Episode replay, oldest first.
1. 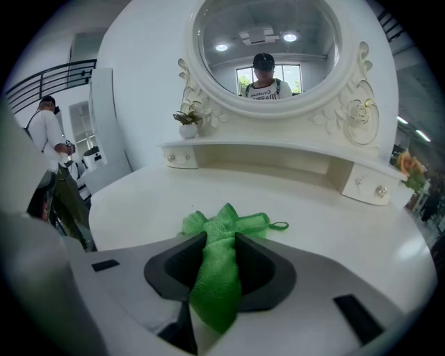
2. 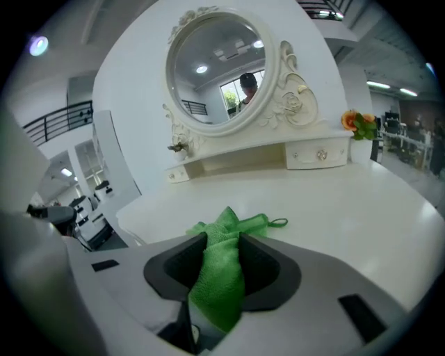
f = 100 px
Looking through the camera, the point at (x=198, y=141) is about 48 cm away.
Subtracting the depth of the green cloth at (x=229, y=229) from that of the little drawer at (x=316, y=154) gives 9 cm.
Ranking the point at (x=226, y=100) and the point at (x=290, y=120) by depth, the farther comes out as the point at (x=226, y=100).
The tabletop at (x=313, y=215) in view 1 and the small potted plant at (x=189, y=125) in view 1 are 38 cm apart.
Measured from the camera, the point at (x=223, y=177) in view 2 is 37 cm away.
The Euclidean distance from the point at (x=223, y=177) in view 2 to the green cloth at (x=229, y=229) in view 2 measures 27 cm.
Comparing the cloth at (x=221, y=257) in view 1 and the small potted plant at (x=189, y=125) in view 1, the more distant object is the small potted plant.
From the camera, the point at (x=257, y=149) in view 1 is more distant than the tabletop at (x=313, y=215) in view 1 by 19 cm.
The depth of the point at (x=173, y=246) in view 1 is 7 cm.
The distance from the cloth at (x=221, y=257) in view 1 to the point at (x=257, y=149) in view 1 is 31 cm.
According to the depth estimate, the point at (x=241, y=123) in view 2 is 36 cm from the camera.
